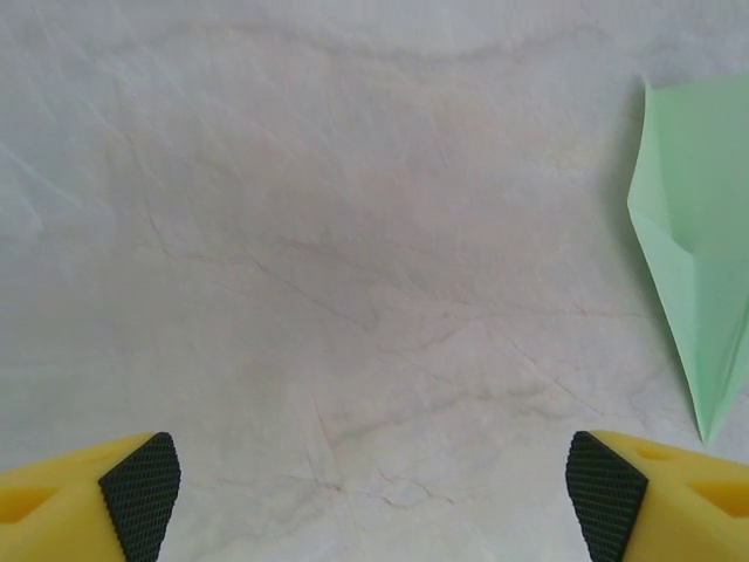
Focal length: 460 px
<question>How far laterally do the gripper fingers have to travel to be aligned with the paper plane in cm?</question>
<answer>The side-to-side move that centers the gripper on the paper plane is 18.5 cm to the right.</answer>
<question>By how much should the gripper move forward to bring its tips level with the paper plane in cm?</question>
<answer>The axial distance from the jaws to the paper plane is 17.1 cm.</answer>
